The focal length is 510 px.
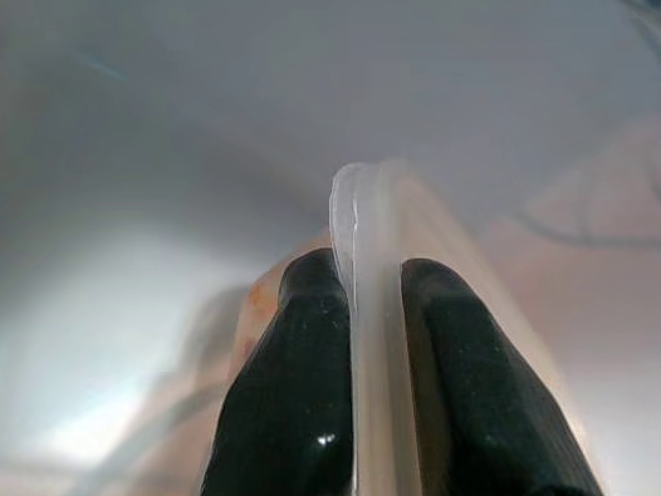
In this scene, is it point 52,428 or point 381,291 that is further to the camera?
point 52,428

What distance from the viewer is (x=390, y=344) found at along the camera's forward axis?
79 millimetres

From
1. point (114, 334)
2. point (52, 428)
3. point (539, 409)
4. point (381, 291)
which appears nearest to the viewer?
point (539, 409)

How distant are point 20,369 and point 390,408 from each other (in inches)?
5.23

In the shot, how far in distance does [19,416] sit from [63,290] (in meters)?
0.04

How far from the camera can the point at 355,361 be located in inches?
3.00

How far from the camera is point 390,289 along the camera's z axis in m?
0.09

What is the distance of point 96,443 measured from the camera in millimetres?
160

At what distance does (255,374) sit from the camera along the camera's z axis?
0.214 feet

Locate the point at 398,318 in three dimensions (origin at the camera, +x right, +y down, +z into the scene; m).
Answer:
(0.011, 0.012, 0.084)

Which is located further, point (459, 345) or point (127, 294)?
point (127, 294)

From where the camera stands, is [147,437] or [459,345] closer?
[459,345]

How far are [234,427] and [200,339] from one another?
0.15 metres

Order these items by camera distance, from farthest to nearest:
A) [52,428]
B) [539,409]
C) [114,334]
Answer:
1. [114,334]
2. [52,428]
3. [539,409]

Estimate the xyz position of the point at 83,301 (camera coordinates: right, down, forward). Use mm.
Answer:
(-88, 19, 182)

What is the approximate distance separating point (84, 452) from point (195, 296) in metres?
0.07

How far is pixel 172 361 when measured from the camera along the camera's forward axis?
0.629 ft

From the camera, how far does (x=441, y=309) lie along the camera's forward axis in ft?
0.24

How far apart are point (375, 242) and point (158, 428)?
0.389 ft

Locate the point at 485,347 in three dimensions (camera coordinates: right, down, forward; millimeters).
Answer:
(20, 13, 67)

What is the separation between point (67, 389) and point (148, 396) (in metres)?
0.03

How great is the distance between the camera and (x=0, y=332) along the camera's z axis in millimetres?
157

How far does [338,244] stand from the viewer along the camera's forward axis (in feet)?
0.32
